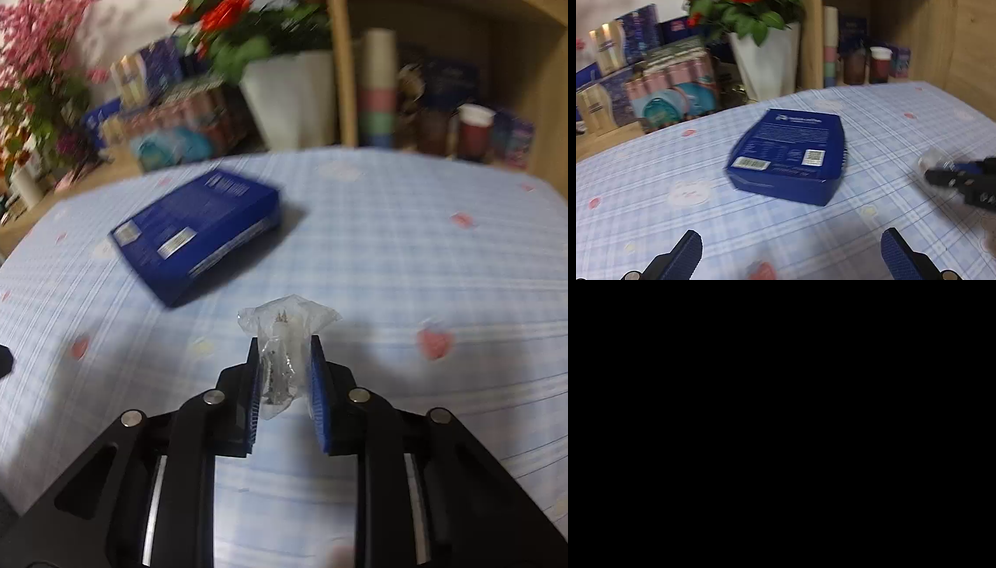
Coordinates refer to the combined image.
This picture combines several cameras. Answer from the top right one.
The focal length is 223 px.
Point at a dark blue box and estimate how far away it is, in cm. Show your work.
Pixel: (787, 153)
Opposite edges: (736, 143), (846, 163)
Apparent size = sqrt((846 - 736)^2 + (163 - 143)^2) = 112 px
True size: about 13.9 cm
Distance = focal length * true size / apparent size = 223 * 13.9 / 112 = 27.7 cm
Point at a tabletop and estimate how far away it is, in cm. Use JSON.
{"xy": [610, 215], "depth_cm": 24.2}
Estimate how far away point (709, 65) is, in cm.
42.1
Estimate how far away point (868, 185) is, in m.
0.269
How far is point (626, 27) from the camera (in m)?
0.400
